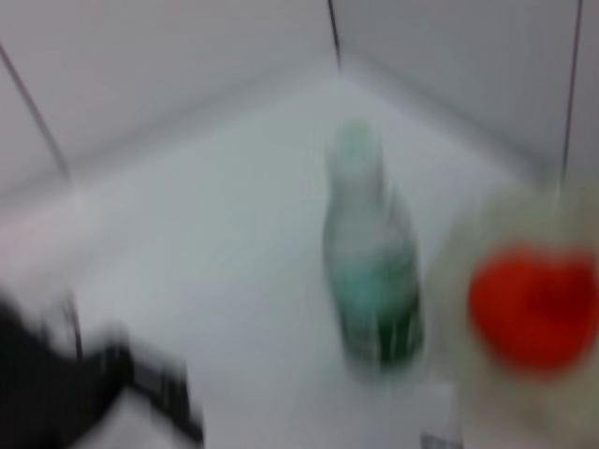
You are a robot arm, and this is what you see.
Give the depth of the spot at pixel 397,159 relative to the camera. roughly 57.3 centimetres
Checking: how far is the spot at pixel 554,431 from my camera right now? roughly 34.5 centimetres
Is the spot at pixel 93,295 out past 30 centimetres from the camera? yep
Less than 100 centimetres from the camera: is that where the spot at pixel 236,119 is? yep
